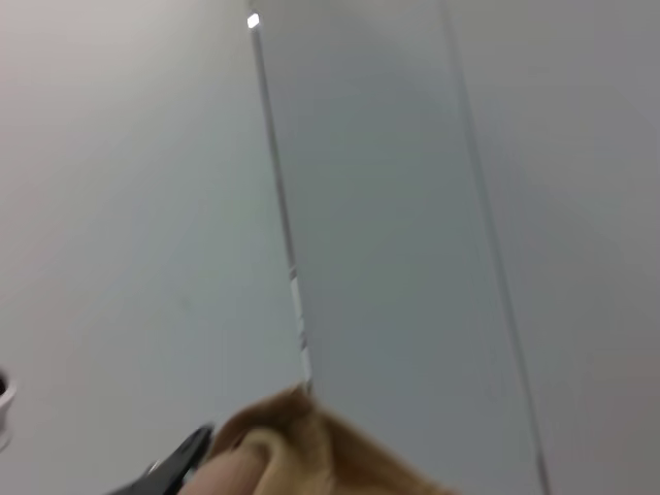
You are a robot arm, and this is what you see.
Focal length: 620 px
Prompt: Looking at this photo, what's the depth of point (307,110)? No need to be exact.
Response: 34 in

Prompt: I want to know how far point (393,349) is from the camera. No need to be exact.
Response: 29 in

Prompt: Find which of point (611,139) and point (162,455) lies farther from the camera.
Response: point (162,455)

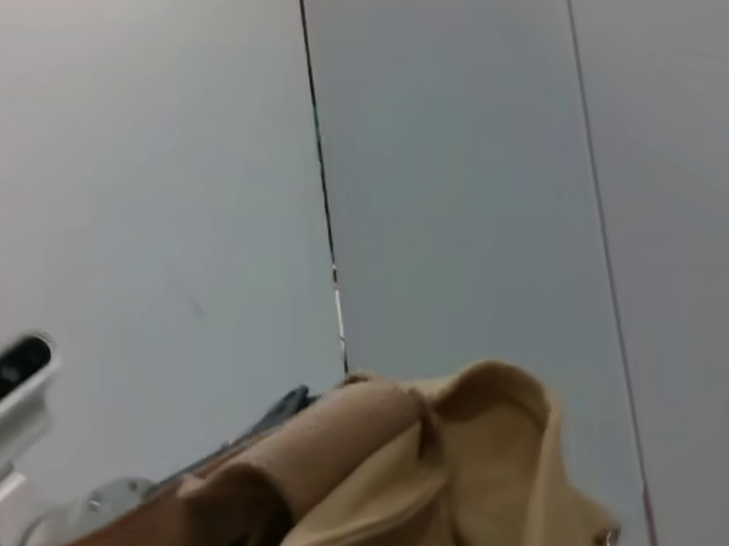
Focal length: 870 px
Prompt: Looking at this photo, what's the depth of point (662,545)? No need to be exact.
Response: 24 in

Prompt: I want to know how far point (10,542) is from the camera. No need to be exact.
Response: 13 in

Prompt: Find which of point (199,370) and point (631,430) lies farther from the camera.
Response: point (199,370)

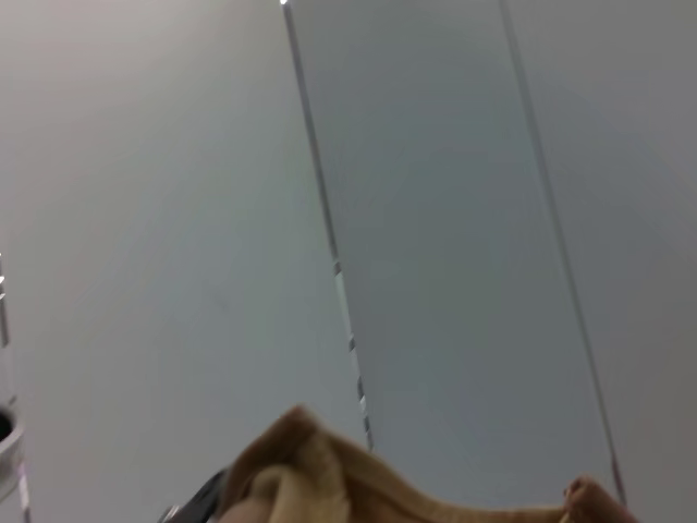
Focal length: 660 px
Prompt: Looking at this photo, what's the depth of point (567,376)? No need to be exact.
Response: 23 in

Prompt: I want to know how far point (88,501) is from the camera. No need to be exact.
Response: 28 in

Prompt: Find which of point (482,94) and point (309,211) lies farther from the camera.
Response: point (309,211)

